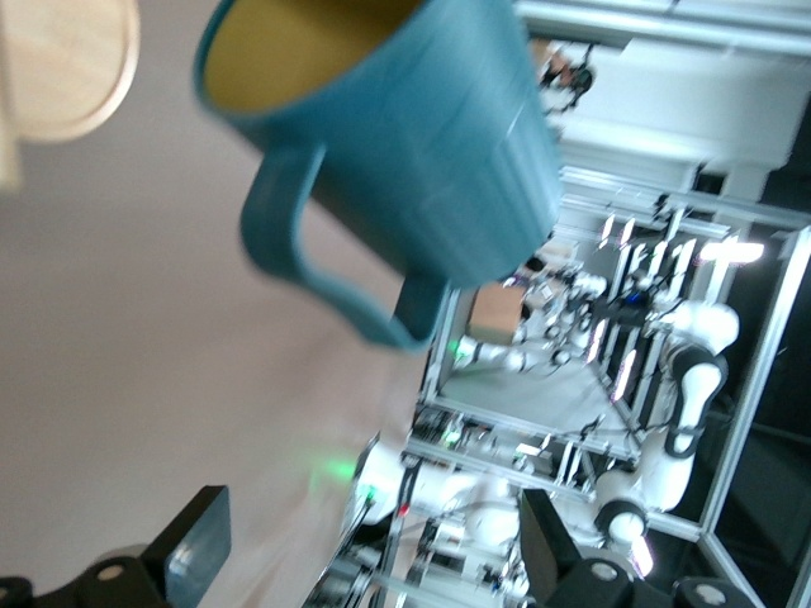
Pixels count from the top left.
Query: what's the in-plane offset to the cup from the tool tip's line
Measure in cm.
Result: 0.7 centimetres right, 10.5 centimetres up
